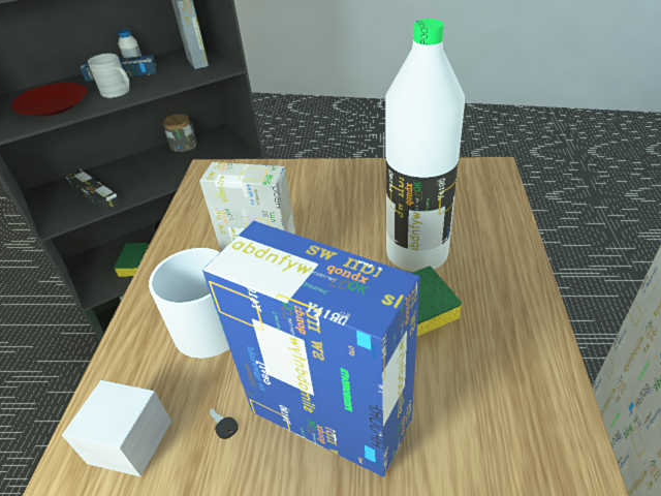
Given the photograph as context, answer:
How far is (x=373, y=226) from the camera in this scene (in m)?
0.763

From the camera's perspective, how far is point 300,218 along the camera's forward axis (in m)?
0.790

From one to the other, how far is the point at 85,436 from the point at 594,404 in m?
0.503

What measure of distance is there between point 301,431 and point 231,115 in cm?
135.6

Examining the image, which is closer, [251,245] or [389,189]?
[251,245]

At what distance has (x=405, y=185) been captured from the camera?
59.8 cm

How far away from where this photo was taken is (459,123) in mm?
554

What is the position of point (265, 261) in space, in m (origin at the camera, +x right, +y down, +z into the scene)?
(-0.050, 0.011, 0.408)

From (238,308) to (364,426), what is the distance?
0.148m

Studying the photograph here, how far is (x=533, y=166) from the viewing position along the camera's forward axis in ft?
7.961

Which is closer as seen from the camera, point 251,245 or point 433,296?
point 251,245

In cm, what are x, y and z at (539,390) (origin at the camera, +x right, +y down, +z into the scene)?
(22.8, 15.5, 53.9)

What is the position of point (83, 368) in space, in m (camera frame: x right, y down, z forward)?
(-0.814, 0.398, 1.763)

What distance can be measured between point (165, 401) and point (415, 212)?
35.5 centimetres

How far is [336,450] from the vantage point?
0.502 m

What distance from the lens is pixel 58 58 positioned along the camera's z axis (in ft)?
4.662

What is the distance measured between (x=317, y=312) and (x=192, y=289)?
32.7 centimetres

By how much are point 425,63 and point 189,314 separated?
361 mm

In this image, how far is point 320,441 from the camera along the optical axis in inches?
20.03

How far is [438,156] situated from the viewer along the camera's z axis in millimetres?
564
